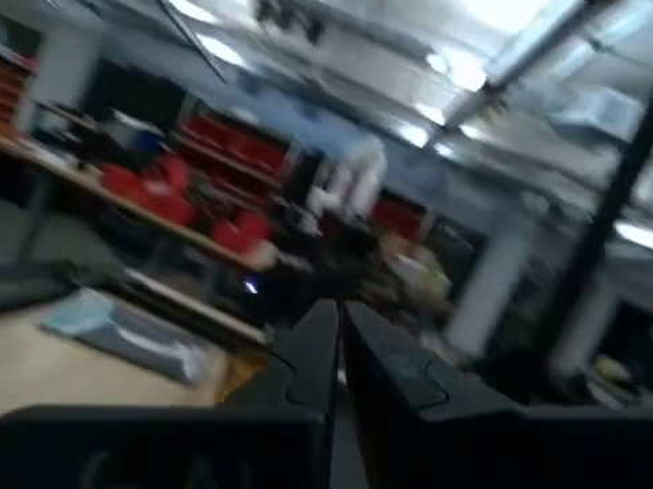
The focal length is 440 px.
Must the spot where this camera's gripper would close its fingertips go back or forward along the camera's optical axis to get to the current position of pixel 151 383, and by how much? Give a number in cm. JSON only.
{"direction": "forward", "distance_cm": 43.8}

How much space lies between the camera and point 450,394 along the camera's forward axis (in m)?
0.063

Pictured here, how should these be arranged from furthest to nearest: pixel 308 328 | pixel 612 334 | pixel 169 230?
pixel 612 334 > pixel 169 230 > pixel 308 328

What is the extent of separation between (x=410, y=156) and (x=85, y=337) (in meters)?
4.791

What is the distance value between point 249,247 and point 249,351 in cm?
176.9

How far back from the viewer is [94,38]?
16.655 feet

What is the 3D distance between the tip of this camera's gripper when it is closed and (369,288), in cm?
49.7

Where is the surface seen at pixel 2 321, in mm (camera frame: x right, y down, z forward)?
(-403, 95, 520)

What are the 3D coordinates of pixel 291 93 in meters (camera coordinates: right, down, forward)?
(-0.410, -1.770, 5.138)

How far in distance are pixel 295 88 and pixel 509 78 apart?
245.5cm

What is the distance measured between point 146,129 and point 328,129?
212.1 centimetres

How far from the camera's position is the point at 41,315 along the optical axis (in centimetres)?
56.8

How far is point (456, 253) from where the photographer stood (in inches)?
194.55

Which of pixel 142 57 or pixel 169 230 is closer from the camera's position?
pixel 169 230

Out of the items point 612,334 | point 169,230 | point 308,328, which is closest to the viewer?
point 308,328

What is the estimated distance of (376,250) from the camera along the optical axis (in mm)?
656

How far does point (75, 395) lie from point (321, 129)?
490.6 cm

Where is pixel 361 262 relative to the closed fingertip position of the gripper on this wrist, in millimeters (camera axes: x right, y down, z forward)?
(44, 6, 514)

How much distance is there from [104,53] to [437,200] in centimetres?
429.2

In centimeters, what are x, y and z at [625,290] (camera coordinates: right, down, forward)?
(299.4, 45.9, 454.2)

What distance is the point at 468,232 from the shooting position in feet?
16.261

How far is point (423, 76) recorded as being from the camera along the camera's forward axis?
4.478 m

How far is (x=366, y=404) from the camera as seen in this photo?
84 millimetres

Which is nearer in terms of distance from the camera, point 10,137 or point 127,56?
point 10,137

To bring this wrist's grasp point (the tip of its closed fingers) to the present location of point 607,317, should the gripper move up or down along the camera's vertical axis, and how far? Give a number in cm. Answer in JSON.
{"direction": "down", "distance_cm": 71.5}

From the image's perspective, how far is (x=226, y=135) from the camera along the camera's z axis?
502.8 cm

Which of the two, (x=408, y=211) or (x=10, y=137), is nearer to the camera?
(x=10, y=137)
